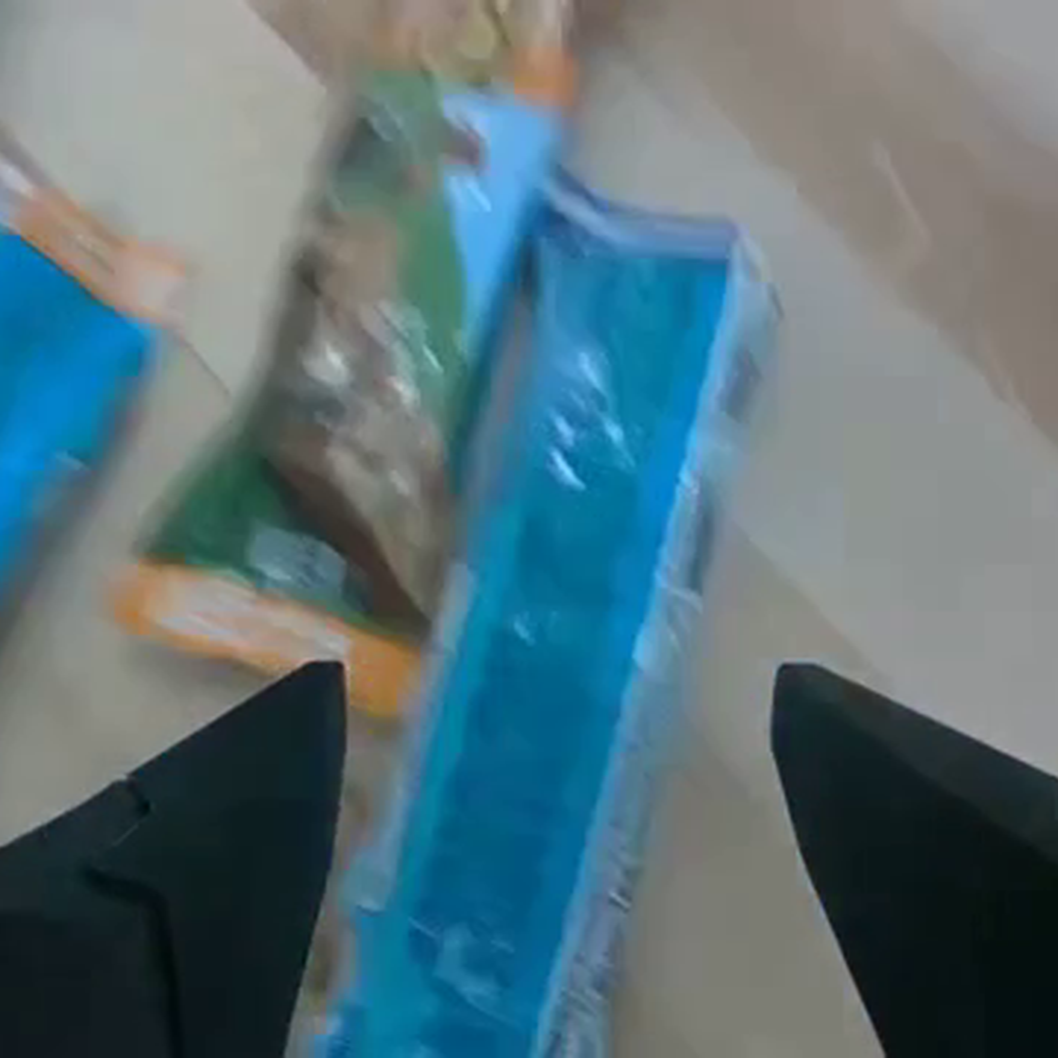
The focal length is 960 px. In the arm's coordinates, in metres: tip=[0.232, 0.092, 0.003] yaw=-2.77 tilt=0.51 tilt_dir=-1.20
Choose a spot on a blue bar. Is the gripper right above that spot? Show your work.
Blue bar: at (553, 677)
Spot straight below the gripper: (553, 695)
Error right in the picture ≈ 0.001 m
Error up in the picture ≈ 0.002 m
Picture right, in the arm's axes = (cos(yaw), sin(yaw)) = (cos(-2.77), sin(-2.77)) = (-0.932, -0.363)
Picture up, in the arm's axes = (-sin(yaw), cos(yaw)) = (0.363, -0.932)
Move = error right × picture right + error up × picture up = 0.001 × (-0.932, -0.363) + 0.002 × (0.363, -0.932) = (0.000, -0.002) m
Target = tip + move = (0.232, 0.092) + (0.000, -0.002) = (0.232, 0.090) m
Distance to move = √(0.000² + (-0.002)²) = 0.002 m
Lined up (within 0.02 m)? 0.002 < 0.02, so yes
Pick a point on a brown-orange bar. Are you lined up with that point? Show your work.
Brown-orange bar: at (365, 442)
Spot straight below the gripper: (553, 695)
Error right in the picture ≈ -0.024 m
Error up in the picture ≈ 0.032 m
Picture right, in the arm's axes = (cos(yaw), sin(yaw)) = (cos(-2.77), sin(-2.77)) = (-0.932, -0.363)
Picture up, in the arm's axes = (-sin(yaw), cos(yaw)) = (0.363, -0.932)
Move = error right × picture right + error up × picture up = -0.024 × (-0.932, -0.363) + 0.032 × (0.363, -0.932) = (0.034, -0.021) m
Target = tip + move = (0.232, 0.092) + (0.034, -0.021) = (0.266, 0.071) m
Distance to move = √(0.034² + (-0.021)²) = 0.040 m
Lined up (within 0.02 m)? 0.040 ≥ 0.02, so no
